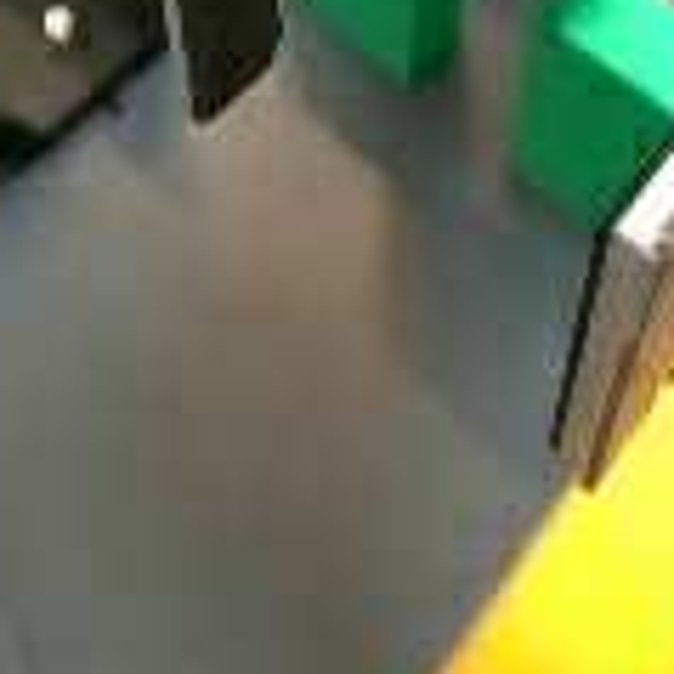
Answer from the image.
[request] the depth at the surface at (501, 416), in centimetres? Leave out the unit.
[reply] 24.5
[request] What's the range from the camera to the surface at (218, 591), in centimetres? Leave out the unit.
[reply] 22.1
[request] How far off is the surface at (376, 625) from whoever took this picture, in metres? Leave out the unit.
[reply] 0.217
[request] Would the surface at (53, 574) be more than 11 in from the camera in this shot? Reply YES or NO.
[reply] NO
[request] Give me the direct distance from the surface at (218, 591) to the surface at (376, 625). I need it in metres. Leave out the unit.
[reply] 0.040
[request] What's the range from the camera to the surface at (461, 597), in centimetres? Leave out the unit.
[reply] 22.0
